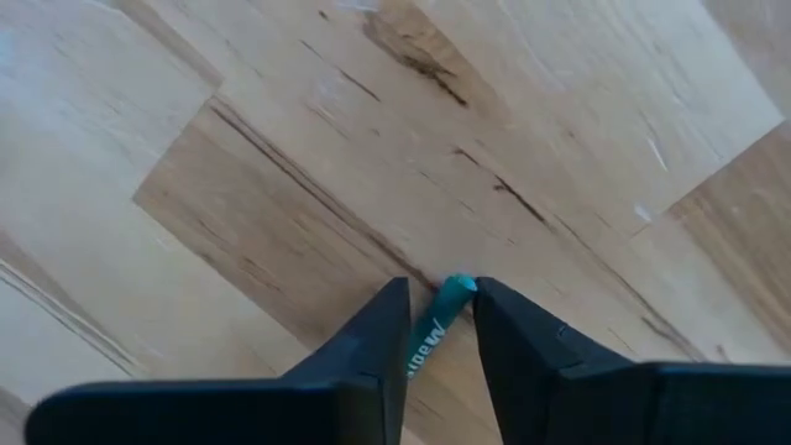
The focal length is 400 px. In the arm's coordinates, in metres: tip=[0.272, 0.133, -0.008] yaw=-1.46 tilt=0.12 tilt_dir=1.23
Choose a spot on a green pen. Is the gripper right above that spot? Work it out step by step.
Green pen: pixel (425, 344)
Spot straight below the gripper: (440, 293)
Gap right in the image ≈ -0.003 m
Gap up in the image ≈ -0.013 m
Image right, in the arm's axes = (cos(yaw), sin(yaw)) = (cos(-1.46), sin(-1.46)) = (0.111, -0.994)
Image up, in the arm's axes = (-sin(yaw), cos(yaw)) = (0.994, 0.111)
Move = gap right * image right + gap up * image up = -0.003 * (0.111, -0.994) + (-0.013) * (0.994, 0.111) = (-0.013, 0.002) m
Goal = tip + move = (0.272, 0.133) + (-0.013, 0.002) = (0.259, 0.135) m
Distance to move = sqrt((-0.013)^2 + 0.002^2) = 0.013 m
Lined up (within 0.02 m)? 0.013 < 0.02, so yes
